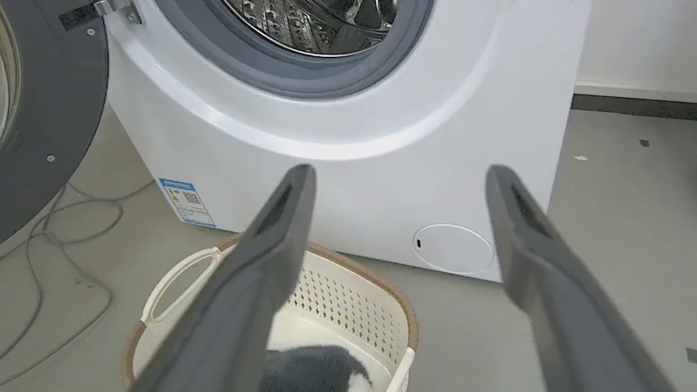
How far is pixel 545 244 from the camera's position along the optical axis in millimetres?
87

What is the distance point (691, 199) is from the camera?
712 millimetres

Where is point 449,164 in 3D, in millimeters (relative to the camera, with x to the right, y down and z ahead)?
(119, -38, 499)

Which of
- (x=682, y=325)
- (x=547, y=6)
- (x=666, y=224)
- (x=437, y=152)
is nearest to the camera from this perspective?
(x=547, y=6)

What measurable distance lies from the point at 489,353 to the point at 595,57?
0.647 metres

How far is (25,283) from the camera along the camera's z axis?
836 millimetres

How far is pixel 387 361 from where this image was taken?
0.576 metres

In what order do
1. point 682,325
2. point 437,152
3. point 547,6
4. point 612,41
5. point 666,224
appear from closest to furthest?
1. point 547,6
2. point 437,152
3. point 682,325
4. point 666,224
5. point 612,41

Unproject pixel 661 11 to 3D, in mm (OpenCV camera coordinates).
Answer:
(596, -349, 733)

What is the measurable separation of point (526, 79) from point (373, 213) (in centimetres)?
29.7

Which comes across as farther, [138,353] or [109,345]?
[109,345]

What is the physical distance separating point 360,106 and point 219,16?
22.7 cm

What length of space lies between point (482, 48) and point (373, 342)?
407mm

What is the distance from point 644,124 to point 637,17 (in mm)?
239

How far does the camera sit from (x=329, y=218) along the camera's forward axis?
0.657 metres

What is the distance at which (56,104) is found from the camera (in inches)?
19.70

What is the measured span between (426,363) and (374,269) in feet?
0.547

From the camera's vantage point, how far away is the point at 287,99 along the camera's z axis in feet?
1.781

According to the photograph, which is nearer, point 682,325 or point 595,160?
point 682,325

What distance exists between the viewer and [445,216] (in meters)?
0.566

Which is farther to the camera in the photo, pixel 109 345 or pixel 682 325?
pixel 109 345

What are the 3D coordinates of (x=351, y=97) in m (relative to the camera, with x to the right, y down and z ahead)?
(0.003, -0.116, 0.504)

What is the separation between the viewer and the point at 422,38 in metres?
0.419
